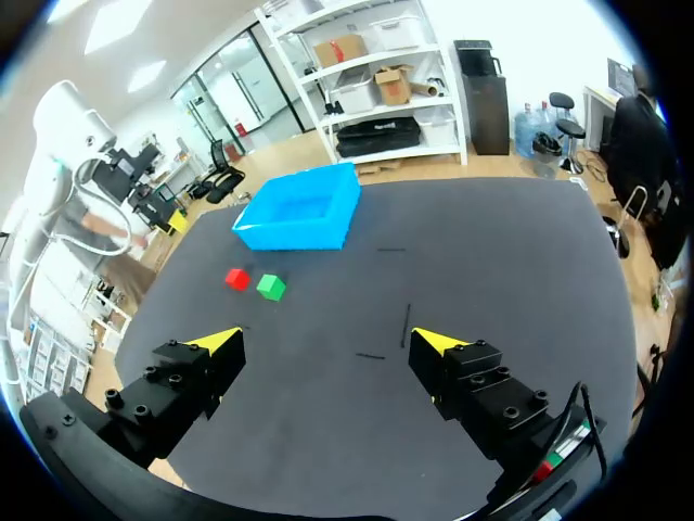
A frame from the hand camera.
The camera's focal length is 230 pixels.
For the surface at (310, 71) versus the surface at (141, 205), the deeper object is the surface at (310, 71).
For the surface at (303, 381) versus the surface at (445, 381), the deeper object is the surface at (303, 381).
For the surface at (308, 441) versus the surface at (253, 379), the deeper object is the surface at (253, 379).
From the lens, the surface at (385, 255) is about 34.3 cm away.
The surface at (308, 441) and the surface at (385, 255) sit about 28.0 cm from each other.
